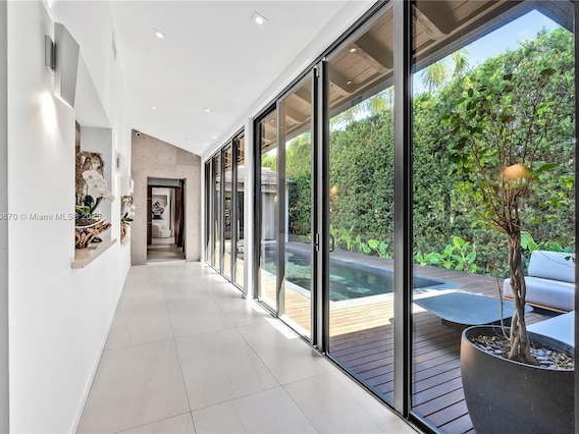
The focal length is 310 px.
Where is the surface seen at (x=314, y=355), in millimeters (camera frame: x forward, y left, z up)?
(2869, -236, -1292)

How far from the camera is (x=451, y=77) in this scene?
1700 millimetres

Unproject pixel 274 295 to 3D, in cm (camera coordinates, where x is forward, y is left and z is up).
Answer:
(428, 20, -110)

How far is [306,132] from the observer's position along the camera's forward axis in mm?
3278

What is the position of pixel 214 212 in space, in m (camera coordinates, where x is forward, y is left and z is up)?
(7.43, 1.80, 0.11)

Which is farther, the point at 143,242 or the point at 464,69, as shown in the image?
the point at 143,242

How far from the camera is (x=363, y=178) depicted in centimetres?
241

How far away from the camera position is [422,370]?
1.86m

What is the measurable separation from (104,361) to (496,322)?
3.04 meters

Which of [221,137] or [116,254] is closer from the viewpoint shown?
[116,254]

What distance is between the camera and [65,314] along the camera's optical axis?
1687 millimetres

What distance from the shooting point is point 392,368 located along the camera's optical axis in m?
2.07

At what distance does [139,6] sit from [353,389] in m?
3.84

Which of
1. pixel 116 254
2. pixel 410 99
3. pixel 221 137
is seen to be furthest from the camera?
pixel 221 137

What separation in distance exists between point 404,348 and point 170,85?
14.8ft

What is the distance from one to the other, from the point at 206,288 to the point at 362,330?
371cm

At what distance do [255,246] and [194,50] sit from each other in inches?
105

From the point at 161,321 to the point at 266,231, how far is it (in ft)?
5.74

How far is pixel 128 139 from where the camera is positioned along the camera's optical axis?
21.1 ft

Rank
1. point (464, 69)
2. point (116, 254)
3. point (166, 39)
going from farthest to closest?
point (116, 254)
point (166, 39)
point (464, 69)

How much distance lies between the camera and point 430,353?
181 cm

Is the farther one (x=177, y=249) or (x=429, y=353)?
(x=177, y=249)

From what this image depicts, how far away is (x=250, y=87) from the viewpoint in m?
4.07
